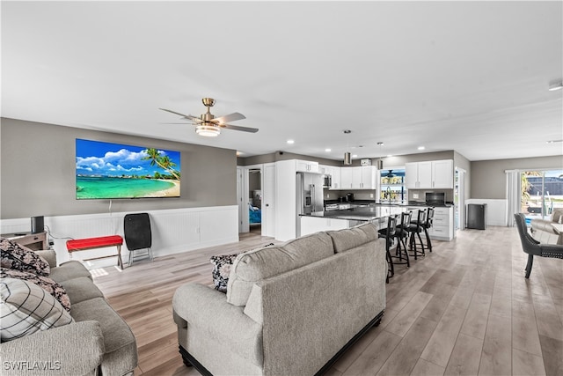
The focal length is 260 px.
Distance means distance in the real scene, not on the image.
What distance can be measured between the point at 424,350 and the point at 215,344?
1.68m

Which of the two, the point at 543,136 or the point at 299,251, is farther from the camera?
the point at 543,136

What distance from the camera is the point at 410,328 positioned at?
2426 millimetres

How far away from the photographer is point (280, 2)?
149 cm

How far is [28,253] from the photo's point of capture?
214 centimetres

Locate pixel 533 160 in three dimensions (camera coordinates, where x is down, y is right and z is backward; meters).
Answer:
(-0.88, 8.16, -8.30)

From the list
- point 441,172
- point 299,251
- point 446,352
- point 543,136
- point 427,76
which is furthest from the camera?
point 441,172

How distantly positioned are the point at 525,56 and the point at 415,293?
8.72ft

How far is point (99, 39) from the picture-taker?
71.9 inches

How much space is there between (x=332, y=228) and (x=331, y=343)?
285cm

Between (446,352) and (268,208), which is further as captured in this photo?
(268,208)

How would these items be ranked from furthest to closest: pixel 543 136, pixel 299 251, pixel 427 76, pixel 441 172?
pixel 441 172
pixel 543 136
pixel 427 76
pixel 299 251

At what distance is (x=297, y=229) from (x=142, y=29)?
541 cm

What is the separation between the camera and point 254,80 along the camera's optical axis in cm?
251

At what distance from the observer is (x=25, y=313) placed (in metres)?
1.15

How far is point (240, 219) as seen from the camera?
8023mm

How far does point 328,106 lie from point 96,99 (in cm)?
279

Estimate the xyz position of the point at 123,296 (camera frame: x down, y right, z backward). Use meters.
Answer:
(1.36, -1.99, -3.23)

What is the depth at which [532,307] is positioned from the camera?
282cm

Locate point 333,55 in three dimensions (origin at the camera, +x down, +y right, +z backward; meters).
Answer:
(-1.07, 0.42, -2.06)

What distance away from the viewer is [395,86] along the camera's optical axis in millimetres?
2684

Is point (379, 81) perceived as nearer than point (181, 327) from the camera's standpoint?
No

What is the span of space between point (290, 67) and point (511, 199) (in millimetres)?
10214
